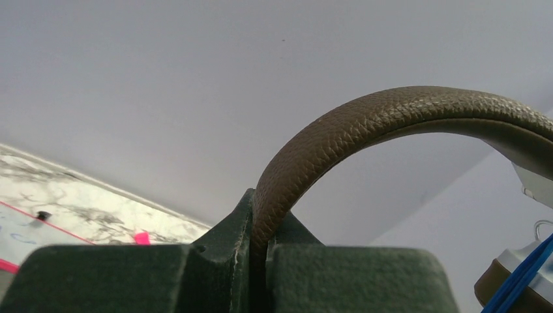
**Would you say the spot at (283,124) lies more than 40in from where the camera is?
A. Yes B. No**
B

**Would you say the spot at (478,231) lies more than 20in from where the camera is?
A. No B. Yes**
B

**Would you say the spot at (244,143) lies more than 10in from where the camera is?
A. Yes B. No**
A

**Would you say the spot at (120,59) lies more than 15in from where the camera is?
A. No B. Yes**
B

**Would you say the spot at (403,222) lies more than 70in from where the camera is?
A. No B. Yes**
A

